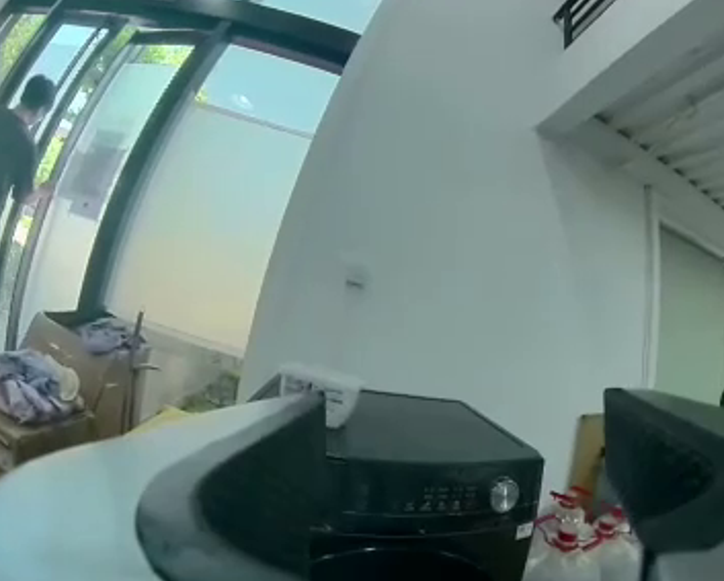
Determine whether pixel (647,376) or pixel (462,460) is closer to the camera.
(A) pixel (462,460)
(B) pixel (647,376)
A
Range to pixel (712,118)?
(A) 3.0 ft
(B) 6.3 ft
A
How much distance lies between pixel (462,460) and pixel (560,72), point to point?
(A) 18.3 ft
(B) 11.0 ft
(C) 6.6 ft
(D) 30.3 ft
C
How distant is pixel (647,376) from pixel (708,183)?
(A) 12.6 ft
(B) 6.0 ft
B
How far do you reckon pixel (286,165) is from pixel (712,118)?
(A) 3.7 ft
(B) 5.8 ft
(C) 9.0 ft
C
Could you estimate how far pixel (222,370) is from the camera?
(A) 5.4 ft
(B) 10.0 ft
A
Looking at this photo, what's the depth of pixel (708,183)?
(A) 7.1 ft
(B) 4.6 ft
B
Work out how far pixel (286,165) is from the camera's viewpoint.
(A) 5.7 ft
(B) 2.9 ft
A
